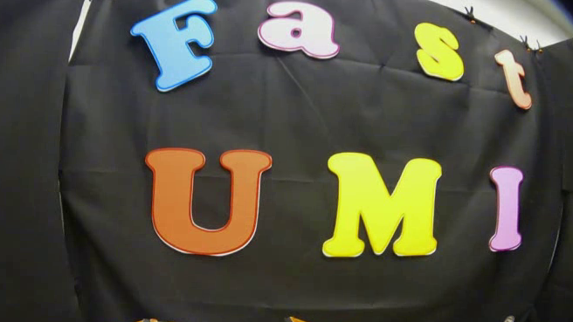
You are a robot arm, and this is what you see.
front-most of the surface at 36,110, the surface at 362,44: The surface at 36,110
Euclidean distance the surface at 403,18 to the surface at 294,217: 0.78 meters
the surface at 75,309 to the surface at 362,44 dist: 1.20 meters
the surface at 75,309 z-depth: 0.51 meters
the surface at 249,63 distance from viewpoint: 0.71 meters
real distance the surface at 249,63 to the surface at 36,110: 0.59 meters
